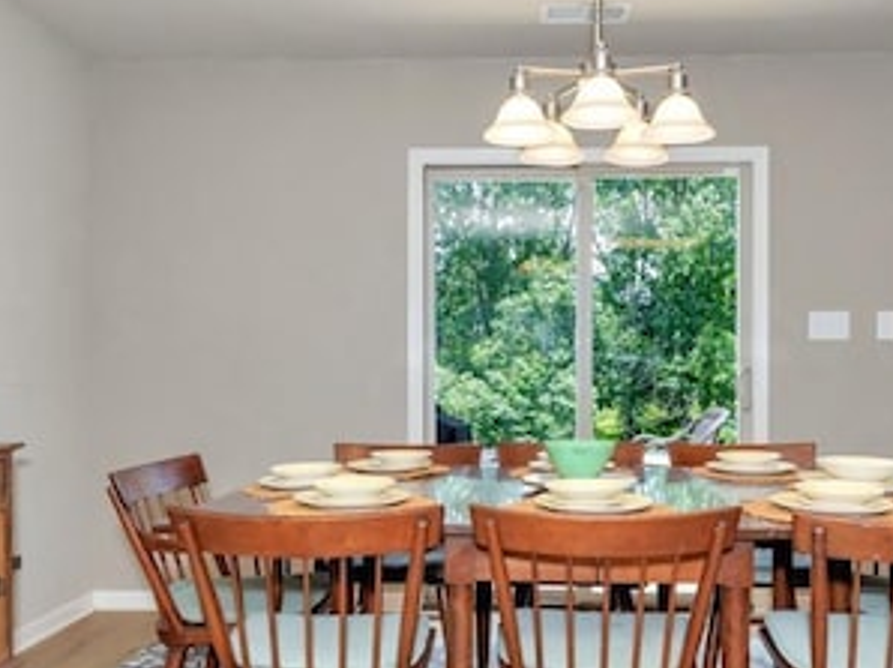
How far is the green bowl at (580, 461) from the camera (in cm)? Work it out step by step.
Opposite edges: (546, 455), (613, 455)
Physical size ≈ 16.3 cm
Size in the image = 613 − 546 = 67 px
Focal length ≈ 990 px
Distance from the camera = focal length × physical size ÷ size in the image = 990 × 16.3 ÷ 67 = 240.9 cm
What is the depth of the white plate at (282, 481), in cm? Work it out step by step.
Opposite edges: (257, 480), (313, 485)
Physical size ≈ 14.4 cm
Size in the image = √((313 − 257)² + (485 − 480)²) = 56 px
Distance from the camera = focal length × physical size ÷ size in the image = 990 × 14.4 ÷ 56 = 254.6 cm
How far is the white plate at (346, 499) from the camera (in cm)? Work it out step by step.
Opposite edges: (294, 501), (412, 497)
Physical size ≈ 26.0 cm
Size in the image = √((412 − 294)² + (501 − 497)²) = 118 px
Distance from the camera = focal length × physical size ÷ size in the image = 990 × 26.0 ÷ 118 = 218.1 cm
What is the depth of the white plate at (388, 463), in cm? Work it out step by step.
Opposite edges: (344, 465), (432, 461)
Physical size ≈ 25.6 cm
Size in the image = √((432 − 344)² + (465 − 461)²) = 88 px
Distance from the camera = focal length × physical size ÷ size in the image = 990 × 25.6 ÷ 88 = 288.0 cm
